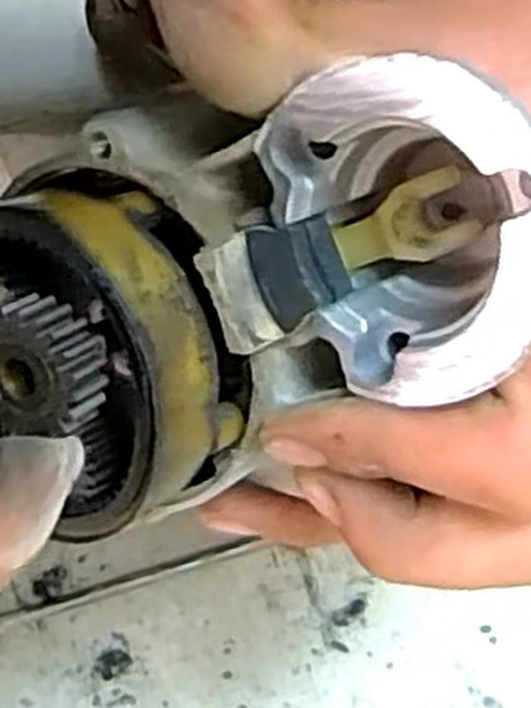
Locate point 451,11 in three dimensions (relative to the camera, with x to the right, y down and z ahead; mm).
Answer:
(30, -55, 165)

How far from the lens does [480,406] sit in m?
0.152

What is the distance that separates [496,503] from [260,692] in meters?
0.169

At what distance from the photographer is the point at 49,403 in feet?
0.473

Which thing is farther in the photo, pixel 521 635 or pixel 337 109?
pixel 521 635

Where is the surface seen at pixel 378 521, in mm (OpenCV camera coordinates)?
(18, 27, 164)

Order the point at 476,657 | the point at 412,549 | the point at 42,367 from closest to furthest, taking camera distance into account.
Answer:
the point at 42,367
the point at 412,549
the point at 476,657

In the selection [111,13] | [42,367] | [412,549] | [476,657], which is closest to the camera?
[42,367]

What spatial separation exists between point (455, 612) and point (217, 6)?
0.221m

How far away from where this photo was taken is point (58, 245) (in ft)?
0.506

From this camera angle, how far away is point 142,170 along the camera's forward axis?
0.166 m

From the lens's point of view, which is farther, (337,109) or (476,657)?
(476,657)

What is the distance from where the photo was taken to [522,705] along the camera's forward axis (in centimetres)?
29.2

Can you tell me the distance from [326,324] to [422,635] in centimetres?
17.6

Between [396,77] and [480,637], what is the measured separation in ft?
0.693

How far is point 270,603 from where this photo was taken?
1.022 ft

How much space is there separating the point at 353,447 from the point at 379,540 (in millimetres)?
18

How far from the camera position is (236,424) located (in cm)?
17.2

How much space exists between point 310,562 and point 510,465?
18.0 centimetres

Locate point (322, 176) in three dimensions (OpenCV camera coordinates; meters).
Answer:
(0.009, -0.028, 0.160)

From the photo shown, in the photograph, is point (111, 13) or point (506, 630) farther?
point (111, 13)

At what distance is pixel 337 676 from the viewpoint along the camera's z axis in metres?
0.299

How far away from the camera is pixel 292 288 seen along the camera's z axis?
0.160 m
